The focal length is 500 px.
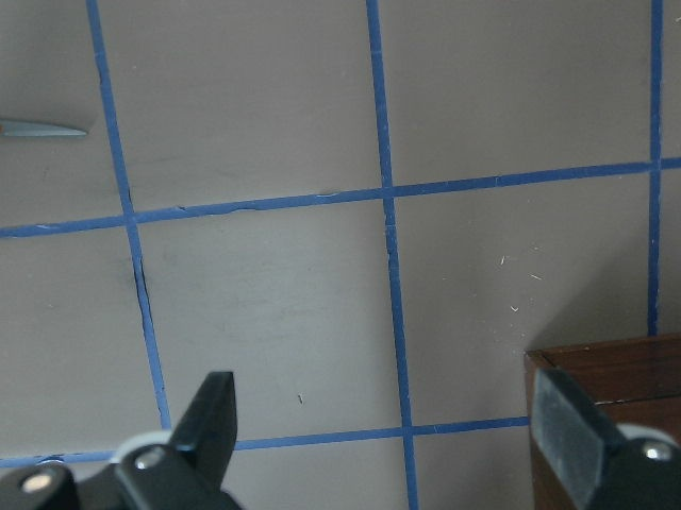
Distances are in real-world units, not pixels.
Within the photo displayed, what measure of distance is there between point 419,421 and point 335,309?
0.456 ft

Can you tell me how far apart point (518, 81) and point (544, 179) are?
0.287ft

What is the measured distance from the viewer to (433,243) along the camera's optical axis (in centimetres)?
45.2

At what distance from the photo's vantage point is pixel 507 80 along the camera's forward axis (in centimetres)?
42.6

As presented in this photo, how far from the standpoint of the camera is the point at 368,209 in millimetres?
447

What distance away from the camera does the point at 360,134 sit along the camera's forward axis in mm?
436

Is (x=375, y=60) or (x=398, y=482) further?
(x=398, y=482)

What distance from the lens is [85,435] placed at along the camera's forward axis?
1.612ft

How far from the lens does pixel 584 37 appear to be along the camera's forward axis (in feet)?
1.37

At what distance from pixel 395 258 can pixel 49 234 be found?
0.32 m

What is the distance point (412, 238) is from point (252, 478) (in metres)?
0.29

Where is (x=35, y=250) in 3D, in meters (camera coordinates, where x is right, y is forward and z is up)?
(-0.290, 0.458, 0.003)

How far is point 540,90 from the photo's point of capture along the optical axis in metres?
0.43

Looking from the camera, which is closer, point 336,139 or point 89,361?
point 336,139

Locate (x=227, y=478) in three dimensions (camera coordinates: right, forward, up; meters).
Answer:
(-0.123, 0.500, -0.227)

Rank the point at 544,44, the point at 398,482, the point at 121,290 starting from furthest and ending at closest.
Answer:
the point at 398,482 → the point at 121,290 → the point at 544,44

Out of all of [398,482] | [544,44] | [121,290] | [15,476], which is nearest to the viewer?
[15,476]

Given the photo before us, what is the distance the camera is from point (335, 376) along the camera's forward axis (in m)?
0.48

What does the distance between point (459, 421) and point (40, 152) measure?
1.511 ft

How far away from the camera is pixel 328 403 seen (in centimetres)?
48.2

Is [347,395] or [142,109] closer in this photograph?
[142,109]

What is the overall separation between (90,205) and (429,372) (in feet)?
1.15

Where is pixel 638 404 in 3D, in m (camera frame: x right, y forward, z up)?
(0.203, 0.348, -0.106)
